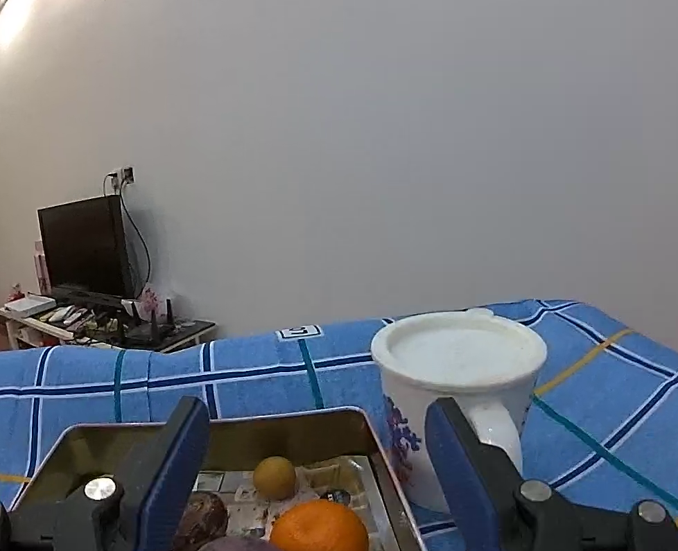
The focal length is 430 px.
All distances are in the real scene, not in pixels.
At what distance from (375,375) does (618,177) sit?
0.963 m

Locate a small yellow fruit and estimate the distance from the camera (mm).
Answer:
(274, 477), 231 mm

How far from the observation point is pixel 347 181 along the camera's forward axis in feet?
4.106

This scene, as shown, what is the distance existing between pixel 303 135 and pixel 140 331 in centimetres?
88.3

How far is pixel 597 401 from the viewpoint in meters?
0.252

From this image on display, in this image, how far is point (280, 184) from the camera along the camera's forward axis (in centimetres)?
135.3

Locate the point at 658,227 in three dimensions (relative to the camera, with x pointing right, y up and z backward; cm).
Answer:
(83.4, 13.4, -87.5)

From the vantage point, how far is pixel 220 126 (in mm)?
1408

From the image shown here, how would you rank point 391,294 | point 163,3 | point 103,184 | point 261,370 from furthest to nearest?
point 103,184, point 163,3, point 391,294, point 261,370

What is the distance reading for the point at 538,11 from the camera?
0.882 meters

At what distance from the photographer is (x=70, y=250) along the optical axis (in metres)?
1.758

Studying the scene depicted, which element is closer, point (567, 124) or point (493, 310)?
point (493, 310)

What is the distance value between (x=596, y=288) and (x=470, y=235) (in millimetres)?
382

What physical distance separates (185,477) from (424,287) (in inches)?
45.71

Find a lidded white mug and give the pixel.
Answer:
[456,393]

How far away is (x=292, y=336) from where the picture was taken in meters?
0.347

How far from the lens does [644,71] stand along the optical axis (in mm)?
794

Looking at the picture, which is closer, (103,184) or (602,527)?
(602,527)

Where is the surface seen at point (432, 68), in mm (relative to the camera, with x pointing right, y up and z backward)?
(262, 570, -1060)
